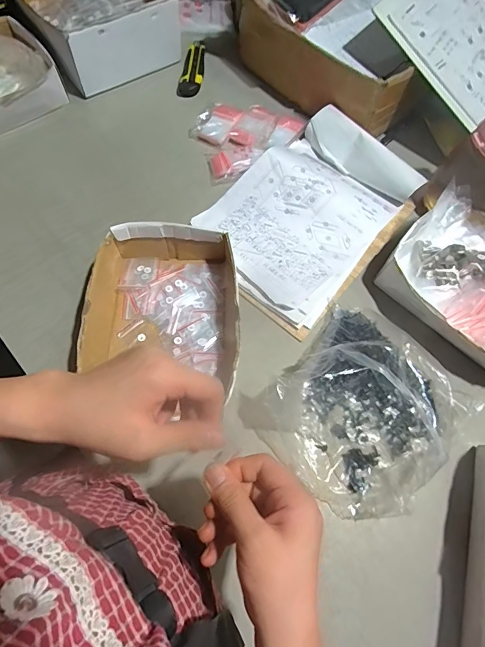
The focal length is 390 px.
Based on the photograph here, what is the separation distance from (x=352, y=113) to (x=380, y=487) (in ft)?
1.837

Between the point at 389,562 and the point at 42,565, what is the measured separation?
1.246 feet

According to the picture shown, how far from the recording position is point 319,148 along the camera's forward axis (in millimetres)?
644

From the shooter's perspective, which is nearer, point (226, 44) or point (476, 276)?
point (476, 276)

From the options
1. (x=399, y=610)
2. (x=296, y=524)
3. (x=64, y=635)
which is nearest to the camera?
(x=64, y=635)

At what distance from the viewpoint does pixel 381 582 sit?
1.420ft

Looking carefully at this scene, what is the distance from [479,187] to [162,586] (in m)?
0.618

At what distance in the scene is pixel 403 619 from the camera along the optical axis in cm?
41.9

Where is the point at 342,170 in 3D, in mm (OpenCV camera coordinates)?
(165, -253, 641)

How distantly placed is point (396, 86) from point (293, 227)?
271 mm

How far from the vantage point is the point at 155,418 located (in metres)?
0.276

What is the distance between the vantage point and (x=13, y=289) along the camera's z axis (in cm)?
53.3

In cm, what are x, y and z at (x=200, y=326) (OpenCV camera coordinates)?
(-5.6, 0.4, 51.8)

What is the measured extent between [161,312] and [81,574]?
34.0 centimetres

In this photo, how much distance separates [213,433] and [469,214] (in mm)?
514

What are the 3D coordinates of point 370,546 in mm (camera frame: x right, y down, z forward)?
(146, 254, 443)

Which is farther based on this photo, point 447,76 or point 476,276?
point 447,76

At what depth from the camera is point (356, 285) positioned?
0.570 meters

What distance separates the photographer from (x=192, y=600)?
0.314 m

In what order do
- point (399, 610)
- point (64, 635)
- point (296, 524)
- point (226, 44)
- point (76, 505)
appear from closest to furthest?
point (64, 635)
point (296, 524)
point (76, 505)
point (399, 610)
point (226, 44)

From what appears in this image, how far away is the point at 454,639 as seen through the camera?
1.340ft

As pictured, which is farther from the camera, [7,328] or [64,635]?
[7,328]

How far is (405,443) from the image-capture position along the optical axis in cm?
48.3
